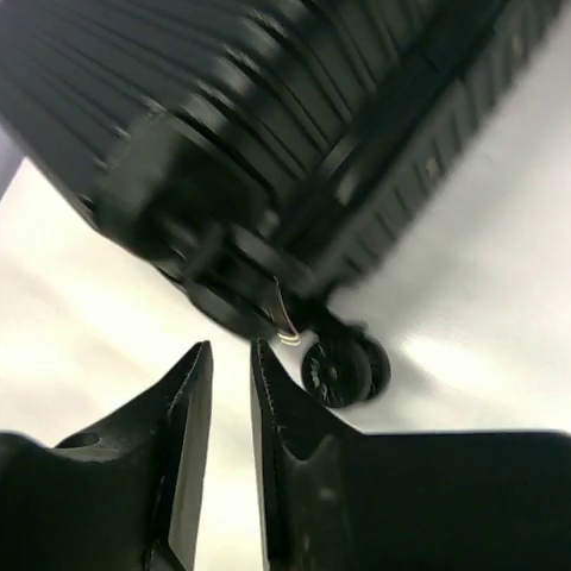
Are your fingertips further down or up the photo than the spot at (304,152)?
The fingertips are further down in the photo.
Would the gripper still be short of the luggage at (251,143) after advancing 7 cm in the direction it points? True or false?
True.
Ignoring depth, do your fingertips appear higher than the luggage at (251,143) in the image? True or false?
False.
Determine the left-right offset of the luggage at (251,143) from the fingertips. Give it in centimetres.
0.6 cm right, roughly.
